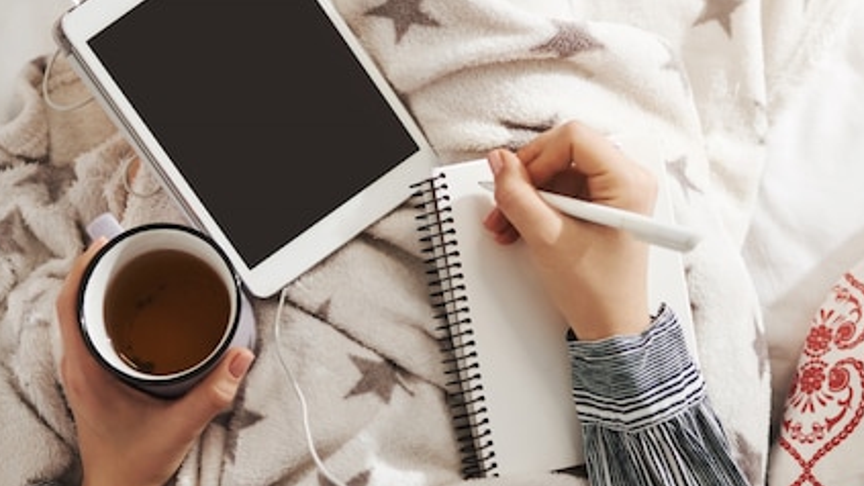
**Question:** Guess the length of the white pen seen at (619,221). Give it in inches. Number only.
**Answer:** 5.0

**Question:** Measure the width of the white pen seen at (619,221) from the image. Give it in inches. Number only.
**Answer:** 0.4

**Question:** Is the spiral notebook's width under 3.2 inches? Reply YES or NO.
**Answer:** NO

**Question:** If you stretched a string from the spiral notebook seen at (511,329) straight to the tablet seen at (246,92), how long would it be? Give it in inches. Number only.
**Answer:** 8.5

